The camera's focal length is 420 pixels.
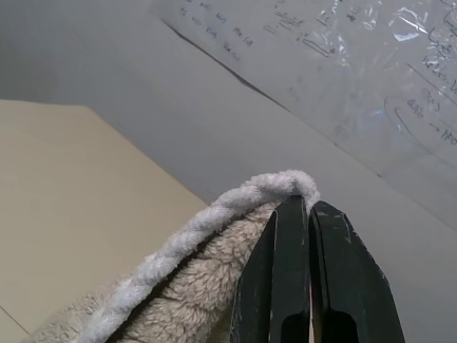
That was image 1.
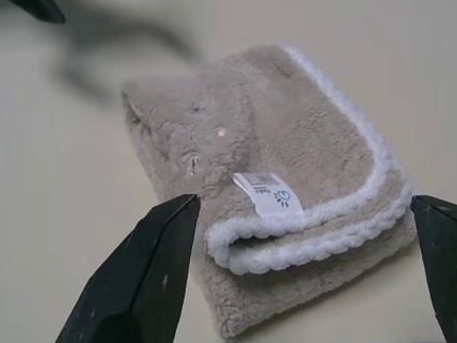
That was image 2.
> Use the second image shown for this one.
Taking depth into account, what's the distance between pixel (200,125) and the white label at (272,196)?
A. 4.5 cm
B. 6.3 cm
B.
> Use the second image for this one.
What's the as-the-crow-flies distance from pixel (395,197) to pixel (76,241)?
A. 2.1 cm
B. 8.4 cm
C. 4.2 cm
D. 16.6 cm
D.
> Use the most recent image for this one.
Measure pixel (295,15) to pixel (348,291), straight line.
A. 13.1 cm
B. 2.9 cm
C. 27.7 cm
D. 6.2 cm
C.
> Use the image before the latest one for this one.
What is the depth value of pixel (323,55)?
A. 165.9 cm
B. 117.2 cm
B.
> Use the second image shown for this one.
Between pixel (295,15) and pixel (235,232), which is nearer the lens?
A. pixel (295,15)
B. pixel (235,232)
B.
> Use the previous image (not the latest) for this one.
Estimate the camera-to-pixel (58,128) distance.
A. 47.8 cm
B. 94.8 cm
B.
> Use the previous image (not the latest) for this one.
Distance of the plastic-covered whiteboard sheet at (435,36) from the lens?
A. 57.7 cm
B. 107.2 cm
B.
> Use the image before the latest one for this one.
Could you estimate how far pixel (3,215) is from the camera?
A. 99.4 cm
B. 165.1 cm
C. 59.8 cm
C.
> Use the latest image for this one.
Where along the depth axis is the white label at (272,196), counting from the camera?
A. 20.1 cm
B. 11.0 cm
A.
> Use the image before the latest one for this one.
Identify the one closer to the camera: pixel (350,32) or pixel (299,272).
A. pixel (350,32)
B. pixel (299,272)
B.
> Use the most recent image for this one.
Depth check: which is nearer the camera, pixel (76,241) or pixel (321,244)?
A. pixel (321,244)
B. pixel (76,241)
A.
